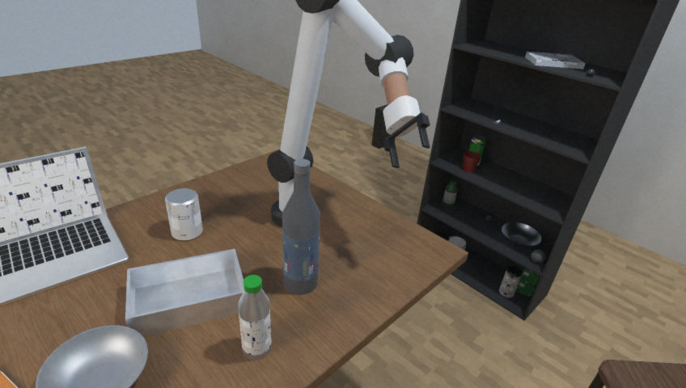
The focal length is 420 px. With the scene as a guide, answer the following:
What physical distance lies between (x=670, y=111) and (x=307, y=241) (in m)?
2.180

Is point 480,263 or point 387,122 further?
point 480,263

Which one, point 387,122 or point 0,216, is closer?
point 387,122

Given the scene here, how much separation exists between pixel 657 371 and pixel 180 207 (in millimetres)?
1320

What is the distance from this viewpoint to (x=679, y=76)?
203.1cm

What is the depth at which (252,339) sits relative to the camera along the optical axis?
0.733 metres

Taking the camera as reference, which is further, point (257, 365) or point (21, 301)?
point (21, 301)

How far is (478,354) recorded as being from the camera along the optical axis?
171.0 centimetres

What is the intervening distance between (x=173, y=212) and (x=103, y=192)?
1.844 m

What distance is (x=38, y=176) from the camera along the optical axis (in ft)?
3.153

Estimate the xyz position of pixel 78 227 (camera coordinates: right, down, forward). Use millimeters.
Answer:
(-645, 82, 1029)

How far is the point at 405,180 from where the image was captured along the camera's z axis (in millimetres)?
2867

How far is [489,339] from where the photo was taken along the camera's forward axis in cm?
177.6

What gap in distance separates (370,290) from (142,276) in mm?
480

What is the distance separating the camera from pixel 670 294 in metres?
2.081

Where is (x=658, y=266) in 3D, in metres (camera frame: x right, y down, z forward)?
(1.691, 0.387, 2.262)

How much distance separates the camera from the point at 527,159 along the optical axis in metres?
1.871
